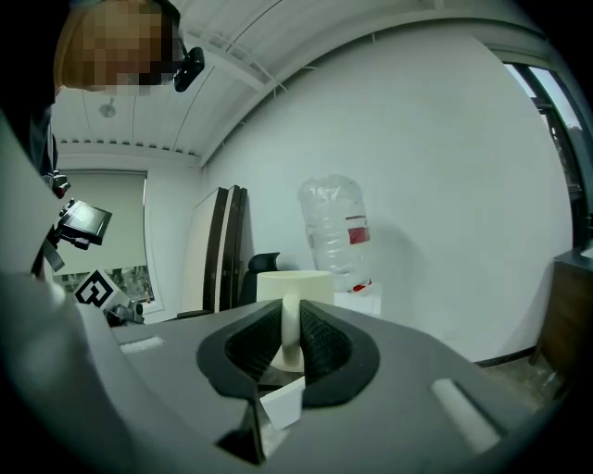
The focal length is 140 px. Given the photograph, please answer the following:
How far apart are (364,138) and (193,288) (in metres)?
1.93

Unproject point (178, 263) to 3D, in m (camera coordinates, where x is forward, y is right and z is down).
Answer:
(1.759, -1.798, 0.428)

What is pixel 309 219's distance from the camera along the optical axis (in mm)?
571

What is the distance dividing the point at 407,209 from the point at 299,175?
77.5cm

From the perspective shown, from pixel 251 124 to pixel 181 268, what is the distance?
2.26m

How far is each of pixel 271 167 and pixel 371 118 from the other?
890mm

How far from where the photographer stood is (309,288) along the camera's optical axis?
113 mm

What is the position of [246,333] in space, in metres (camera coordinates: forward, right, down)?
(0.068, -0.028, 0.057)

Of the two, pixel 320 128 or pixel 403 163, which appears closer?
pixel 403 163

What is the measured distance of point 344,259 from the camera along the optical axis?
482 millimetres

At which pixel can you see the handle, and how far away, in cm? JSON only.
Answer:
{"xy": [290, 320], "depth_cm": 10.2}

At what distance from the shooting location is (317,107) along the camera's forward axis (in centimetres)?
90.0

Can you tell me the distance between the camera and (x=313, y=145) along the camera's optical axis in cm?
95.3

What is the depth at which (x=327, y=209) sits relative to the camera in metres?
0.50

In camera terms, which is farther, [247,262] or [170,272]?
[170,272]

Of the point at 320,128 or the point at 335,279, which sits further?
the point at 320,128

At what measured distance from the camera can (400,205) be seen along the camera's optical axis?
655 mm

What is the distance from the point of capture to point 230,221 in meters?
1.25
